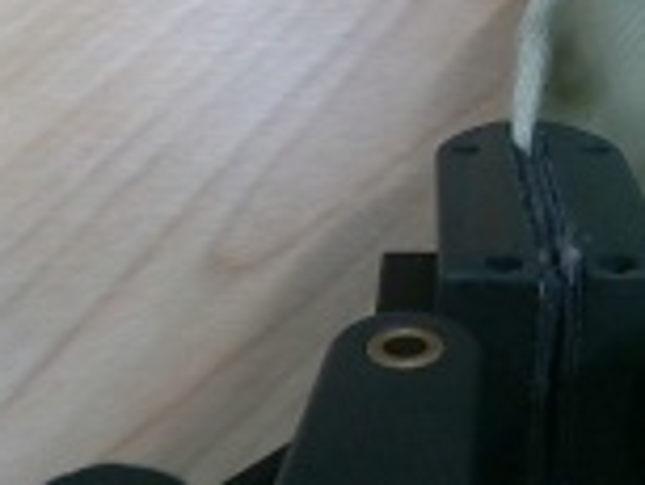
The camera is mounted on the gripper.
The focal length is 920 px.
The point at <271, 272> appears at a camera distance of 11.2 centimetres.
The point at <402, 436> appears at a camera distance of 6.1 centimetres.
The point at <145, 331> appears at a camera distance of 10.8 centimetres.
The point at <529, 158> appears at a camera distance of 9.2 centimetres.
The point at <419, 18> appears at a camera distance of 12.9 centimetres.
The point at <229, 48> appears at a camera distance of 12.4 centimetres.
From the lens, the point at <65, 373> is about 10.6 centimetres away.
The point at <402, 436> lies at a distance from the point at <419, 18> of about 8.1 centimetres.
